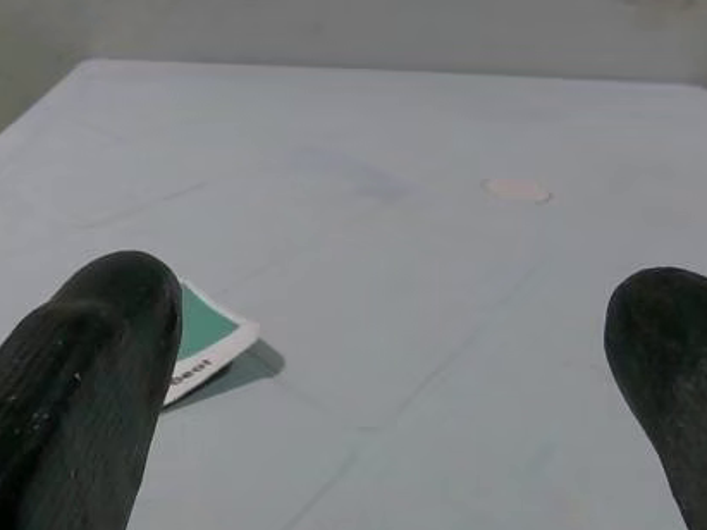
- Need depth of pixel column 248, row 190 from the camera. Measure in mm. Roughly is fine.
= 465
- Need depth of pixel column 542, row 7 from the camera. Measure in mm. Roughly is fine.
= 847
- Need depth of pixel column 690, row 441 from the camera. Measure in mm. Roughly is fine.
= 85
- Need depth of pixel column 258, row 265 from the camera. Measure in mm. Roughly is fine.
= 372
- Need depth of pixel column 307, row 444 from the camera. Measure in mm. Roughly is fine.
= 253
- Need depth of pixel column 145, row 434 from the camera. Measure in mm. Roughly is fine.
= 91
